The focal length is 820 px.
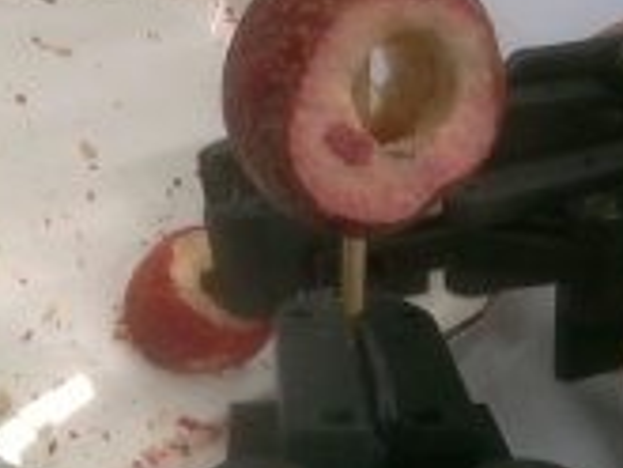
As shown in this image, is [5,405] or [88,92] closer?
[5,405]

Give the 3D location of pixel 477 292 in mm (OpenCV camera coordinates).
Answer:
(29, 11, 147)

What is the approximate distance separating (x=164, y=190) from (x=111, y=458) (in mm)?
70

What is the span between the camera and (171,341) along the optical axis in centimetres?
15.7

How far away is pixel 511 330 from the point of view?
0.236 meters

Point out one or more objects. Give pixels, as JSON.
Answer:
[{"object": "cored fruit ring", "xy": [368, 88]}, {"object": "thin wooden skewer", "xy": [349, 273]}]

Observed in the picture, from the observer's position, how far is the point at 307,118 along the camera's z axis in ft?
0.228

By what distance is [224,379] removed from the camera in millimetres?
171

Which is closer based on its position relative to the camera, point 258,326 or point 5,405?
point 5,405

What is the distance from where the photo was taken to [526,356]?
23.2 cm

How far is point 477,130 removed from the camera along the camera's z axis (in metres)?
0.077

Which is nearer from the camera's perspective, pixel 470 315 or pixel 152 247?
pixel 152 247

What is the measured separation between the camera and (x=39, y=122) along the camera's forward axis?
18.7 cm

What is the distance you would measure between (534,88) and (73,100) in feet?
0.354

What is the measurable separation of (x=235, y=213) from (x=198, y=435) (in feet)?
0.154

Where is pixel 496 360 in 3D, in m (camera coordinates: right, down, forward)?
(0.050, 0.035, 0.224)

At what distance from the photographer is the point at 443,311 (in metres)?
0.216
